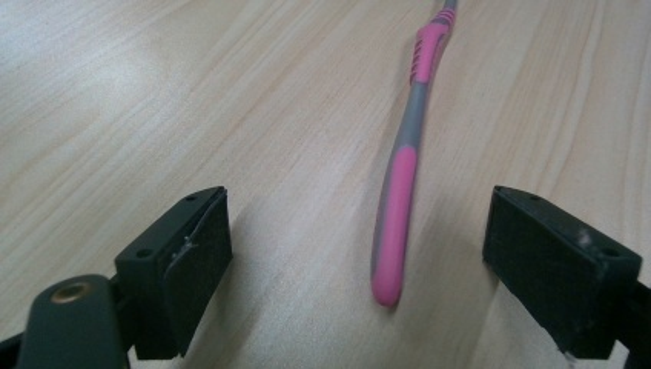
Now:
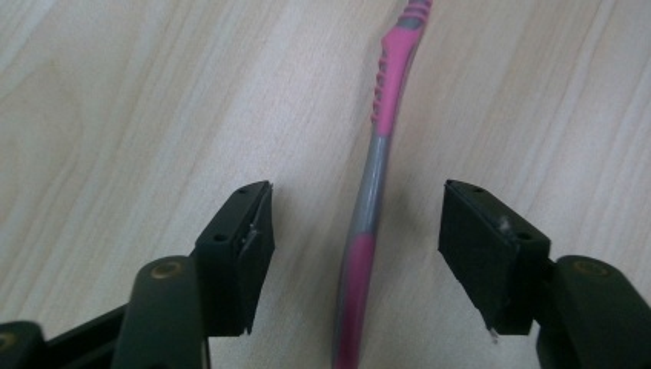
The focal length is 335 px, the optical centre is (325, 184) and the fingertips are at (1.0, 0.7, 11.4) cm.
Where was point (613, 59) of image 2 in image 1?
[616, 53]
